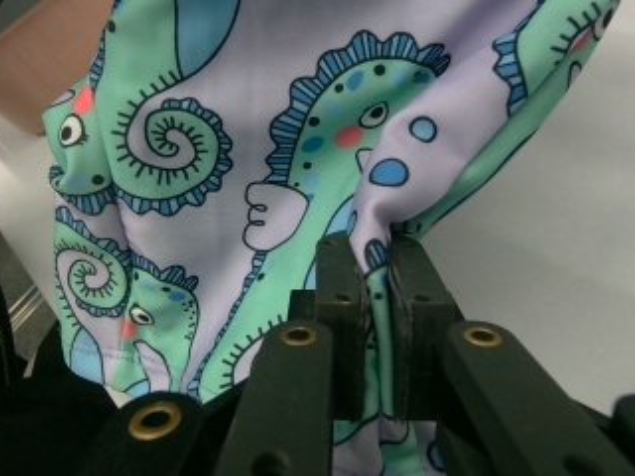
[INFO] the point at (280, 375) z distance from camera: 62 mm
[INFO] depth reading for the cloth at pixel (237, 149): 119 mm
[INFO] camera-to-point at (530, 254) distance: 158 mm
